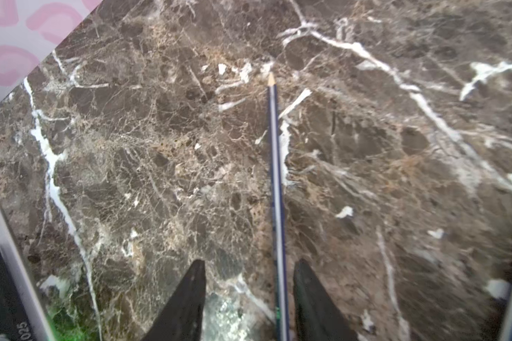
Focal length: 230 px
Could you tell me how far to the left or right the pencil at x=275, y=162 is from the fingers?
1.9 cm right
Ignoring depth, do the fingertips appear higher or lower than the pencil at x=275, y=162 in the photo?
lower
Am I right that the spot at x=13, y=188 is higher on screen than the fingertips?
yes
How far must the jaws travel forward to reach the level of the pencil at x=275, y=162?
around 7.5 cm
